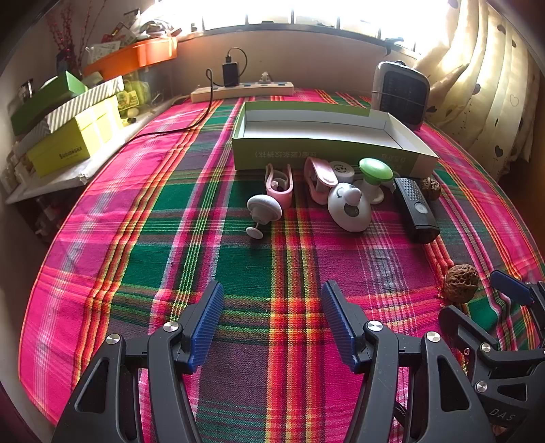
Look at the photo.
1. In terms of distance to the camera, which is greater: the surface at (x=102, y=148) or the surface at (x=164, y=222)?
the surface at (x=102, y=148)
2. Let me know the depth of the surface at (x=380, y=334).
about 6.7cm
3. Depth estimate for the surface at (x=341, y=141), please.
about 17.7cm
4. Distance between the surface at (x=164, y=222) and the surface at (x=341, y=141) please
about 17.5cm
